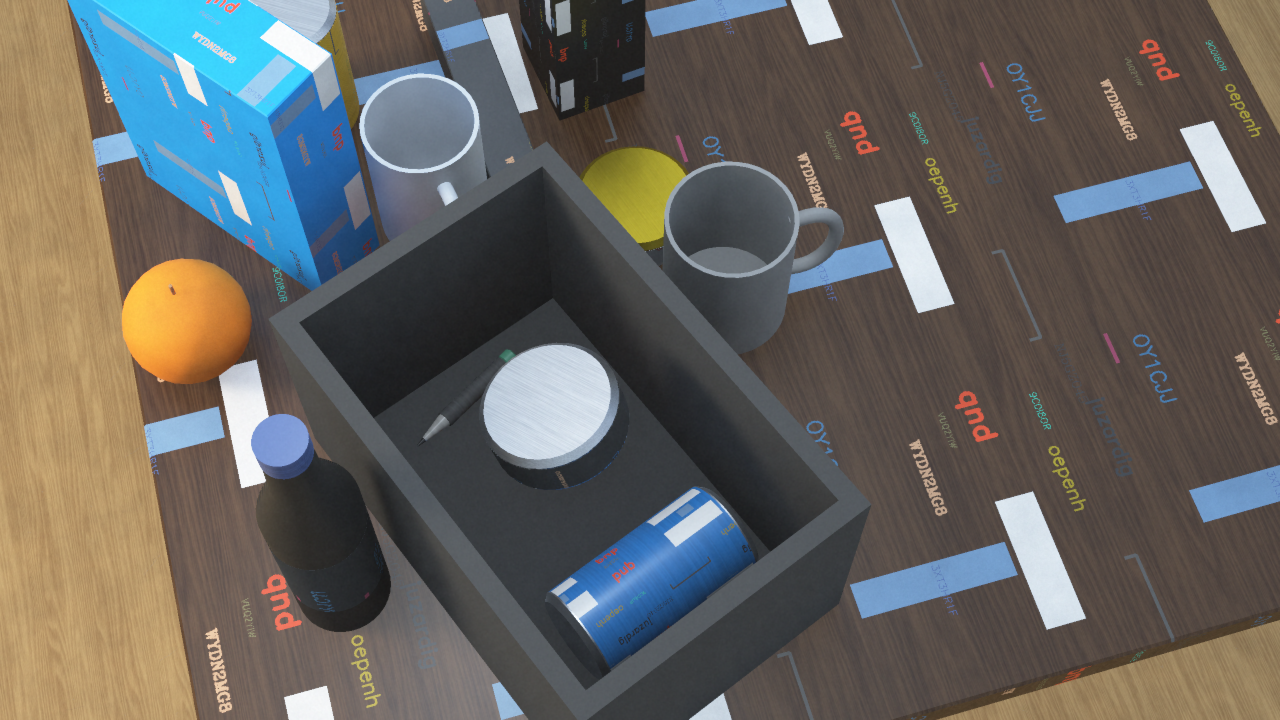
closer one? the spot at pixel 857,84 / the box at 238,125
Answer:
the box at 238,125
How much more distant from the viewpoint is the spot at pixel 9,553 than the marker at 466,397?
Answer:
about 94 centimetres
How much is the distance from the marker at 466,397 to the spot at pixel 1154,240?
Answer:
about 49 centimetres
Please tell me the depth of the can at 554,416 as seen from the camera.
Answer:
about 103 centimetres
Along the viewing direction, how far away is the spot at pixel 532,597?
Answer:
about 112 centimetres
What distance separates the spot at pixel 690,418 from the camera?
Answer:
about 111 centimetres
